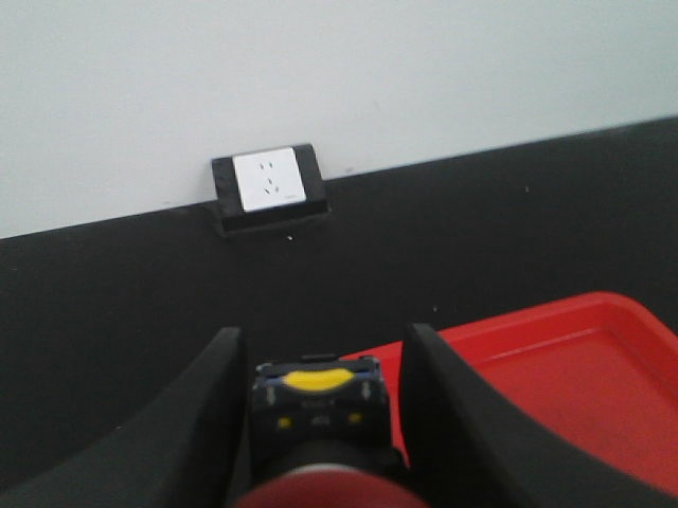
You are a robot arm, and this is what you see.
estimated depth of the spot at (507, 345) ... 20 in
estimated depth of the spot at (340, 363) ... 5 in
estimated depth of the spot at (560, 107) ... 33 in
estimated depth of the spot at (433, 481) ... 4 in
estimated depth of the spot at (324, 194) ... 28 in
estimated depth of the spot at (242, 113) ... 28 in
